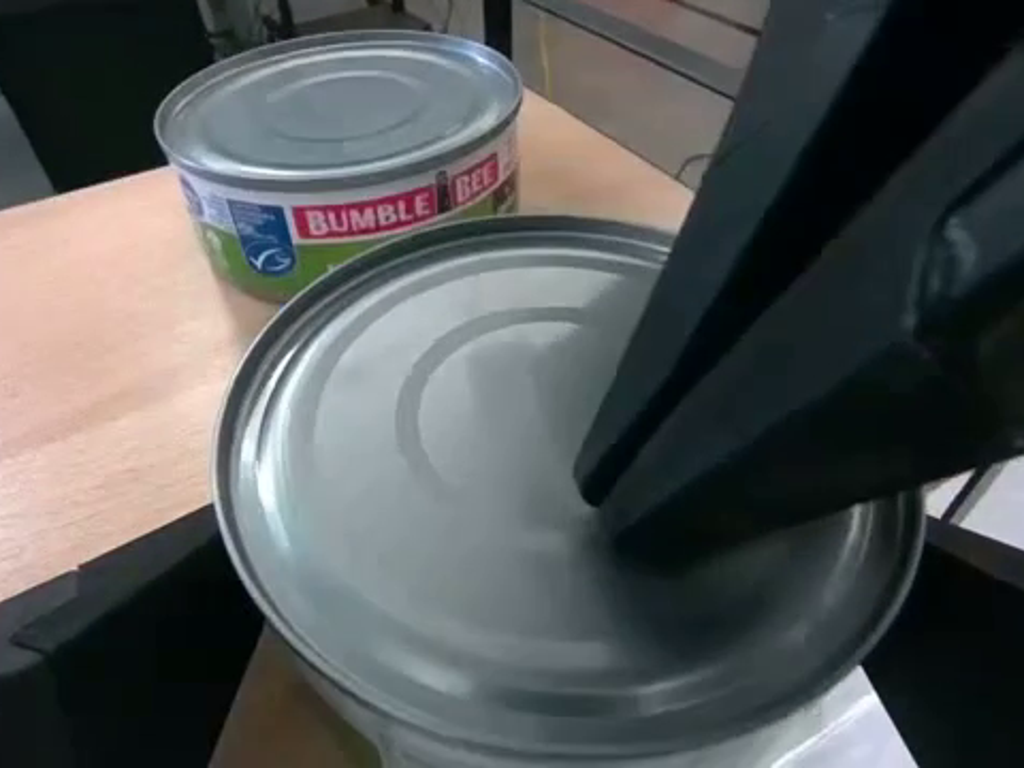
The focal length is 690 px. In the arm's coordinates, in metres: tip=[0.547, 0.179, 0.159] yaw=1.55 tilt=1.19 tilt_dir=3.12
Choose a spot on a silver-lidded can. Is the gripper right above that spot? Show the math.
Silver-lidded can: at (502, 491)
Where the gripper would land: (550, 512)
Error right in the picture ≈ -0.008 m
Error up in the picture ≈ -0.011 m, after correcting for the viewing angle (in raw pixels, the point is above the landing spot)
Picture right, in the arm's axes = (cos(yaw), sin(yaw)) = (cos(1.55), sin(1.55)) = (0.021, 1.000)
Picture up, in the arm's axes = (-sin(yaw), cos(yaw)) = (-1.000, 0.021)
Move = error right × picture right + error up × picture up = -0.008 × (0.021, 1.000) + (-0.011) × (-1.000, 0.021) = (0.011, -0.008) m
Target = tip + move = (0.547, 0.179) + (0.011, -0.008) = (0.558, 0.171) m
Distance to move = √(0.011² + (-0.008)²) = 0.014 m
Lined up (within 0.02 m)? 0.014 < 0.02, so yes
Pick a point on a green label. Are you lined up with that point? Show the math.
Green label: at (272, 246)
Where the gripper would land: (550, 512)
Error right in the picture ≈ -0.057 m
Error up in the picture ≈ 0.066 m
Picture right, in the arm's axes = (cos(yaw), sin(yaw)) = (cos(1.55), sin(1.55)) = (0.021, 1.000)
Picture up, in the arm's axes = (-sin(yaw), cos(yaw)) = (-1.000, 0.021)
Move = error right × picture right + error up × picture up = -0.057 × (0.021, 1.000) + 0.066 × (-1.000, 0.021) = (-0.067, -0.056) m
Target = tip + move = (0.547, 0.179) + (-0.067, -0.056) = (0.480, 0.123) m
Distance to move = √((-0.067)² + (-0.056)²) = 0.087 m
Lined up (within 0.02 m)? 0.087 ≥ 0.02, so no
